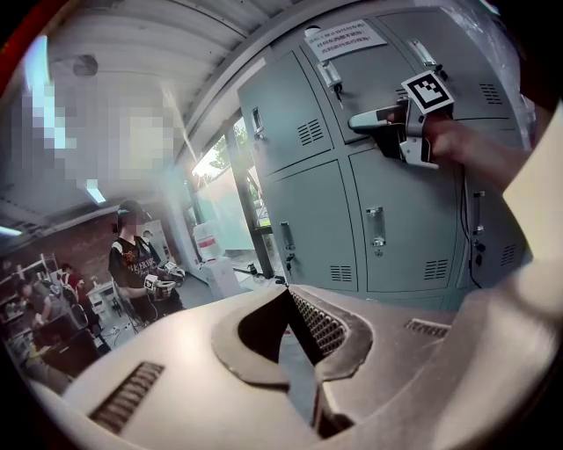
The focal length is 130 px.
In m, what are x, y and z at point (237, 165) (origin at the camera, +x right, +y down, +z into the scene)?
(-0.584, -0.722, 1.550)

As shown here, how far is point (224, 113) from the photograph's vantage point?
1338 mm

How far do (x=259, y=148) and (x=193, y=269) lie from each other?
380.1 centimetres

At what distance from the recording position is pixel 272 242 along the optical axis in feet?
5.29

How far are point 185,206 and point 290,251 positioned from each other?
3676 millimetres

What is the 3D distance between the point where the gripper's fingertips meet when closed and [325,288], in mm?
414

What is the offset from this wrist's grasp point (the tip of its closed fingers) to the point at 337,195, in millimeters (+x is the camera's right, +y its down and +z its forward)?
(141, -129, 239)

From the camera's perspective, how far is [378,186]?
28.4 cm

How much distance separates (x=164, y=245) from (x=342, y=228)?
427.2cm

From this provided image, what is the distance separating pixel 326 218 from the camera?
38.4cm

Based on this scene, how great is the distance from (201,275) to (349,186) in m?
3.48

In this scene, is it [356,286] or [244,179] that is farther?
[244,179]

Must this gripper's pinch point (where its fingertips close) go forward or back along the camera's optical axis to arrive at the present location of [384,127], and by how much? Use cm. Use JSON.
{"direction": "forward", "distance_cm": 5.7}

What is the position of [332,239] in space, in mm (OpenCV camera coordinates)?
(151, 51, 389)

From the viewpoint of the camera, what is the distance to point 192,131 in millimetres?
1516

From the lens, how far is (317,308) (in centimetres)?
7.0

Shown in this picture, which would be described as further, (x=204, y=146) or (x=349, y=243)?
(x=204, y=146)

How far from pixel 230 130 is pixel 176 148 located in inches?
46.28

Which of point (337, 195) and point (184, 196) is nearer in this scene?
point (337, 195)

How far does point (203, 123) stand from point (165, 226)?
10.454 ft

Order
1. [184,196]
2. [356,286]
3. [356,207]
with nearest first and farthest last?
[356,207], [356,286], [184,196]

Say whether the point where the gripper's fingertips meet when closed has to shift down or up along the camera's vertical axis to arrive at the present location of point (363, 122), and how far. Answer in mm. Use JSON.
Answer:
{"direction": "up", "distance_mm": 241}

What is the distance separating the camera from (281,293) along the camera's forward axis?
0.307ft

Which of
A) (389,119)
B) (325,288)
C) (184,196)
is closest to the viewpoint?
(389,119)

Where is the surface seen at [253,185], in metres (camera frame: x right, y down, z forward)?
(-0.366, -0.467, 1.584)

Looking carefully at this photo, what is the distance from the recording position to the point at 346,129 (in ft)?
0.94

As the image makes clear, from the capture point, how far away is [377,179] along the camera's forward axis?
28.1cm
